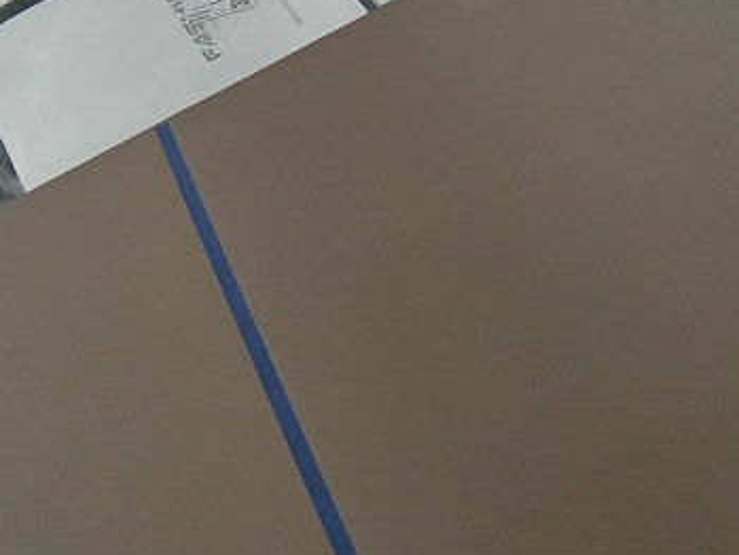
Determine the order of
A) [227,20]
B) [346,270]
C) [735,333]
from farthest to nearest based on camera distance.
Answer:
[227,20] > [346,270] > [735,333]

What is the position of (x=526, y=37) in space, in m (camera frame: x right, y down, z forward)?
(0.096, -0.148, 0.607)

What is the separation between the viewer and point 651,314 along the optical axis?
52.4cm

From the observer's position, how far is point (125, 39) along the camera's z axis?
0.81m

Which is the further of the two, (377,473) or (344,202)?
(344,202)

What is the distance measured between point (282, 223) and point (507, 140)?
0.14 meters

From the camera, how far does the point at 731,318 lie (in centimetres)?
51.5

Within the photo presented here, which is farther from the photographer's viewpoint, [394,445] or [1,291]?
[1,291]

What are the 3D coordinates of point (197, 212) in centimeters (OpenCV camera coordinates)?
(-10.6, -4.0, 60.2)

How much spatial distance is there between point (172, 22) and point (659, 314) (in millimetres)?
484

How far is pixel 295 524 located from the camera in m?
0.51

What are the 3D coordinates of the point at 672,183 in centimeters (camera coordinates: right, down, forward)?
(16.5, -5.2, 55.1)

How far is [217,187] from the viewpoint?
60.5 cm

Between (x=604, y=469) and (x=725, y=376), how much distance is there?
7.6 centimetres

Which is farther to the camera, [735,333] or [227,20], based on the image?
[227,20]

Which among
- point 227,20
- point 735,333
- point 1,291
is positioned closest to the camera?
point 735,333

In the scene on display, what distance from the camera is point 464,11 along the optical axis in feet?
2.04

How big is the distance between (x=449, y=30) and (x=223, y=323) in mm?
233

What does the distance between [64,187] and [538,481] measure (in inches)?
13.65

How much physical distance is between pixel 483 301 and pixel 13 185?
16.73 inches

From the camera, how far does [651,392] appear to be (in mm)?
508

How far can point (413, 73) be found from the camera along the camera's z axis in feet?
2.01

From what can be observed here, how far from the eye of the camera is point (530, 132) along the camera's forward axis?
0.58 m
